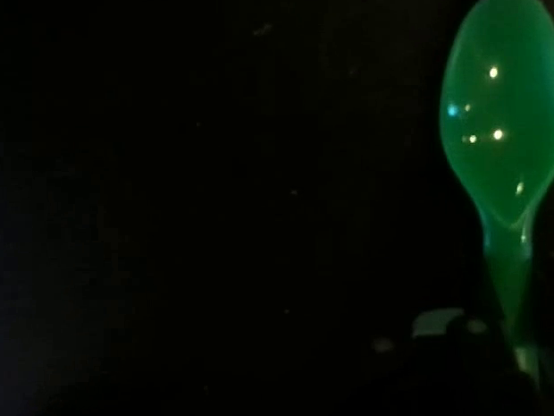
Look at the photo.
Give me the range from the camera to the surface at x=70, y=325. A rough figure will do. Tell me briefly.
The depth is 21 cm.
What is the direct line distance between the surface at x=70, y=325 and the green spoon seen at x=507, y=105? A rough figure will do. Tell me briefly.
About 15 cm, straight-line.
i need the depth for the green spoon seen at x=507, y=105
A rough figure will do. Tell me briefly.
Approximately 15 cm.
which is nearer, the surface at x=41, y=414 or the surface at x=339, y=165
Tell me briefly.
Should be the surface at x=339, y=165.
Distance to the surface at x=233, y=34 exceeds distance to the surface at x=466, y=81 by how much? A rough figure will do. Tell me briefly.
Roughly 4 cm.
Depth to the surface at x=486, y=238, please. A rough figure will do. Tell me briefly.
Its depth is about 16 cm.
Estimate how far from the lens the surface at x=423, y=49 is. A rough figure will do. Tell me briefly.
I'd estimate 17 cm.
